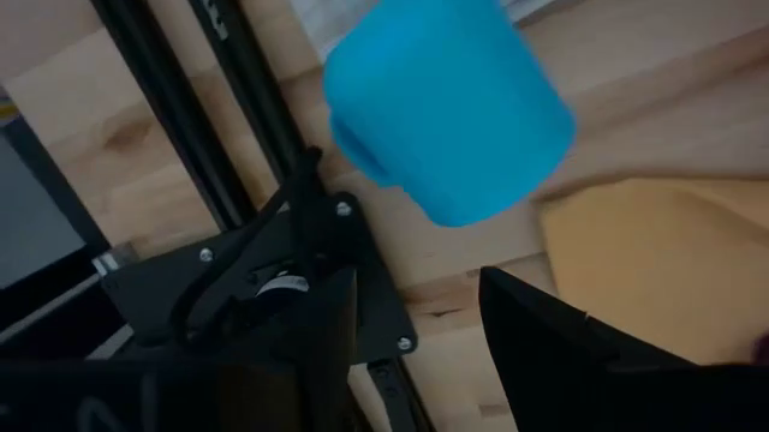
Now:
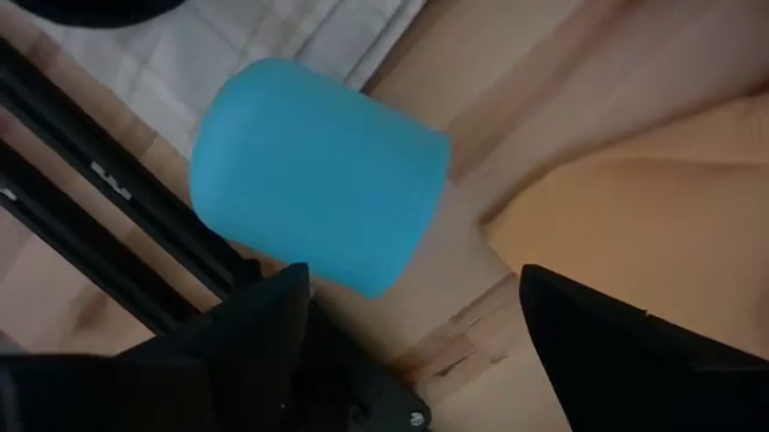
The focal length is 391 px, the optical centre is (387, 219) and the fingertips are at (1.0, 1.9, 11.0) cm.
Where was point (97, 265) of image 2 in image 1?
[164, 93]
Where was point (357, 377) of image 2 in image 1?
[368, 290]
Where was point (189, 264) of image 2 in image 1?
[257, 127]
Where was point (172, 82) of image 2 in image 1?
out of view
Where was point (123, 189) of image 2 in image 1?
[221, 24]
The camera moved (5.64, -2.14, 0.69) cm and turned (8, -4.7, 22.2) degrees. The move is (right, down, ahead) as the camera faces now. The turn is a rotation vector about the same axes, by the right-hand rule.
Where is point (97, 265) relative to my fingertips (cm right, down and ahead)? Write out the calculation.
In image 1: (164, 93)
Lens distortion: small
With the camera's turn undone = (164, 93) rotated by (-8, 4.7, -22.2) degrees = (189, 235)
Shift in x = 189 - 97 = 92 px
Pixels from centre = 189 - 387 = -198 px
Depth = (focal length × move right - pixels from centre × move ahead) / shift = (391 × 5.64 - (-198) × 0.69) / 92 = (2205.24 - (-136.62)) / 92 = 2341.86 / 92 = 25.5 cm
Right of the camera ≈ -19.2 cm
Down from the camera ≈ 3.1 cm
From the fingertips = (right, down, depth) - fingertips = (-19.2, 3.1, 25.5) - (1.0, 1.9, 11.0) = (-20.2, 1.2, 14.5) cm
Between the fingers? no
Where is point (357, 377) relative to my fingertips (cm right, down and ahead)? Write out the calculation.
In image 1: (368, 290)
Lens distortion: small
With the camera's turn undone = (368, 290) rotated by (-8, 4.7, -22.2) degrees = (439, 343)
Shift in x = 439 - 357 = 82 px
Pixels from centre = 439 - 387 = 52 px
Depth = (focal length × move right - pixels from centre × move ahead) / shift = (391 × 5.64 - 52 × 0.69) / 82 = (2205.24 - 35.88) / 82 = 2169.36 / 82 = 26.5 cm
Right of the camera = (x - centre x) × depth / focal length = (357 - 387) × 26.5 / 391 = -2.0 cm
Down from the camera = (y - centre y) × depth / focal length = (377 - 219) × 26.5 / 391 = 10.7 cm
From the fingertips = (right, down, depth) - fingertips = (-2.0, 10.7, 26.5) - (1.0, 1.9, 11.0) = (-3.0, 8.8, 15.5) cm
Between the fingers? no
